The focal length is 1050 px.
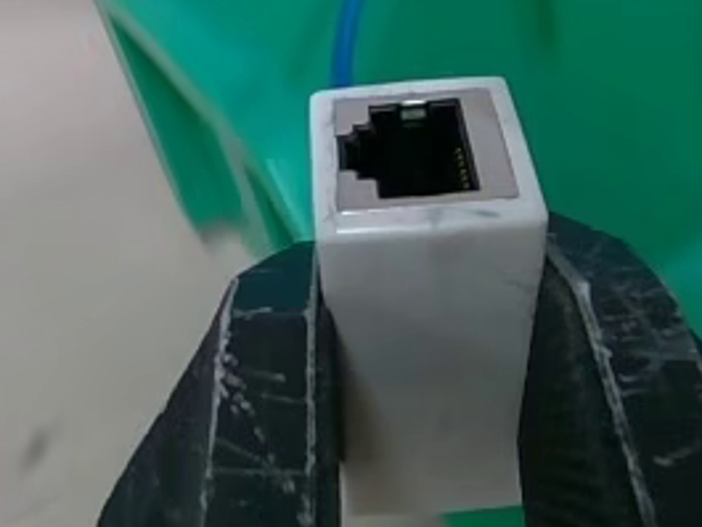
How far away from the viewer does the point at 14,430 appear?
231 mm

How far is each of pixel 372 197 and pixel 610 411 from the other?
0.026 m

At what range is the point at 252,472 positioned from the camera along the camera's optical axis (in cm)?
6.4

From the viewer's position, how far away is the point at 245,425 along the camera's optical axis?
0.068m

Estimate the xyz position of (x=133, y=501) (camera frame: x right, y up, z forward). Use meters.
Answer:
(-0.013, -0.015, 0.065)

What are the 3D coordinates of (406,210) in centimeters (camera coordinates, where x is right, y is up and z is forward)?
(0.4, 0.4, 8.0)

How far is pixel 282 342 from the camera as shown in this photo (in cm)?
7.4

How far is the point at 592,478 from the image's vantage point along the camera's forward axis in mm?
66

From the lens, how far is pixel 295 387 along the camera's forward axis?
0.070 meters

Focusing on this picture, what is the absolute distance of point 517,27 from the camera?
0.262 metres

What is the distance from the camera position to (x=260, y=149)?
14.4 centimetres

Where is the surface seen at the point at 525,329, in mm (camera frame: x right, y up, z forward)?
(14, -5, 85)

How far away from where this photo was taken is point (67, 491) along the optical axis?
211mm
